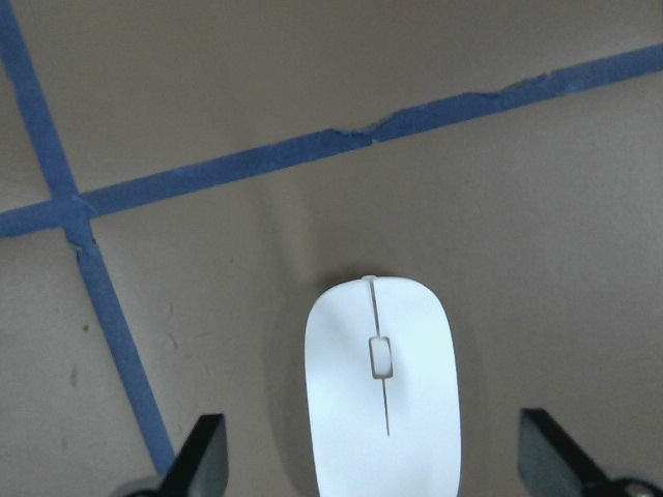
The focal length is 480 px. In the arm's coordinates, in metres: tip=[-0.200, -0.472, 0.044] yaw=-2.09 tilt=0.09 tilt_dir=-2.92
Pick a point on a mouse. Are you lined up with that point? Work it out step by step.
Mouse: at (380, 403)
Spot straight below the gripper: (361, 389)
Error right in the image ≈ 0.008 m
Error up in the image ≈ -0.006 m
Image right, in the arm's axes = (cos(yaw), sin(yaw)) = (cos(-2.09), sin(-2.09)) = (-0.496, -0.868)
Image up, in the arm's axes = (-sin(yaw), cos(yaw)) = (0.868, -0.496)
Move = error right * image right + error up * image up = 0.008 * (-0.496, -0.868) + (-0.006) * (0.868, -0.496) = (-0.009, -0.004) m
New position = tip + move = (-0.200, -0.472) + (-0.009, -0.004) = (-0.209, -0.476) m
Distance to move = sqrt((-0.009)^2 + (-0.004)^2) = 0.010 m
Lined up (within 0.02 m)? 0.010 < 0.02, so yes
